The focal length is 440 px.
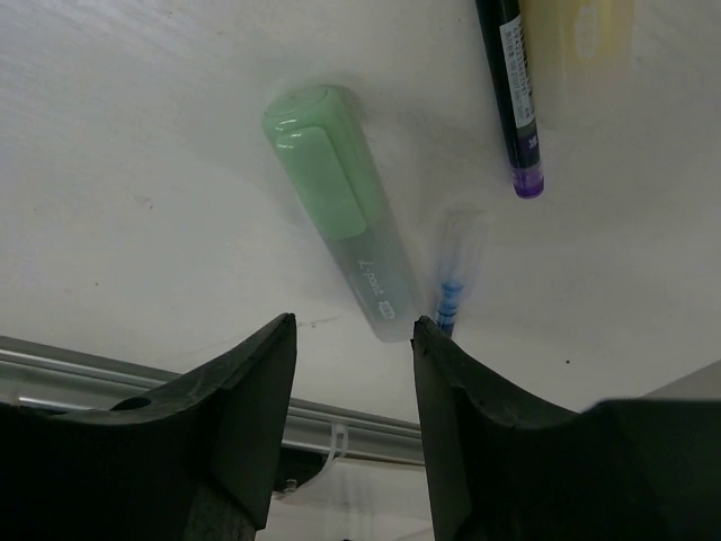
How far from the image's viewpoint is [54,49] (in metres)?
0.112

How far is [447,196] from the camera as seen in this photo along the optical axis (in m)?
0.152

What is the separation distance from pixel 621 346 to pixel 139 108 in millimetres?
241

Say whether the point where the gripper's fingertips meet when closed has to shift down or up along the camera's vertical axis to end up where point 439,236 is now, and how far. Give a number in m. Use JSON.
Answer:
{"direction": "up", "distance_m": 0.031}

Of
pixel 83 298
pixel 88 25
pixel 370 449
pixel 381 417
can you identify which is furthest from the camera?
pixel 370 449

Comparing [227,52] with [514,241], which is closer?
[227,52]

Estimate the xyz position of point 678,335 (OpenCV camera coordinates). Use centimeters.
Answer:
(15.8, 3.5, 22.5)

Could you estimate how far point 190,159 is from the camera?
13.8cm

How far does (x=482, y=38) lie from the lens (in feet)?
0.370

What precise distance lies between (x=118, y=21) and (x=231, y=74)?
0.092ft

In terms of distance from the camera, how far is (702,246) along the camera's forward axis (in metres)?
0.175

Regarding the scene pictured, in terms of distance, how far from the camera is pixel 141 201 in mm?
150

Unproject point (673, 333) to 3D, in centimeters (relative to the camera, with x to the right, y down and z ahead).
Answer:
(15.4, 3.3, 22.3)

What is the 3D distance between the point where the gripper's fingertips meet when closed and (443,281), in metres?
0.052

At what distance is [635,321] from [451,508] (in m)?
0.176

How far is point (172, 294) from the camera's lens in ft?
0.620

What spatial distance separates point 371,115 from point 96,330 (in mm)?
170

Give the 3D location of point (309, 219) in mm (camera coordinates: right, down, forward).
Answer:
(-22, -17, 159)

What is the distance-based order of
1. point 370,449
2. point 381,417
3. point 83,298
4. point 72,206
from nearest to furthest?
point 72,206, point 83,298, point 381,417, point 370,449

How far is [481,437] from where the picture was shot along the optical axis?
5.9cm

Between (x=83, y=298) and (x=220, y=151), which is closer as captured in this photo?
(x=220, y=151)

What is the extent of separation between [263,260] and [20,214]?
0.085 meters

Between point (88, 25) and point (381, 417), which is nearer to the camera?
point (88, 25)

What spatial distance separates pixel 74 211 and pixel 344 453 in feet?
0.836

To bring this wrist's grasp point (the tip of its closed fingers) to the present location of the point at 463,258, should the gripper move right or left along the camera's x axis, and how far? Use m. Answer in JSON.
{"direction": "right", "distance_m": 0.043}

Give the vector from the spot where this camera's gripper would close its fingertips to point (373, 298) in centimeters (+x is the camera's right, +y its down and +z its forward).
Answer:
(0.7, -0.7, 2.2)

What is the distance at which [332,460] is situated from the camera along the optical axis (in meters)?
0.332
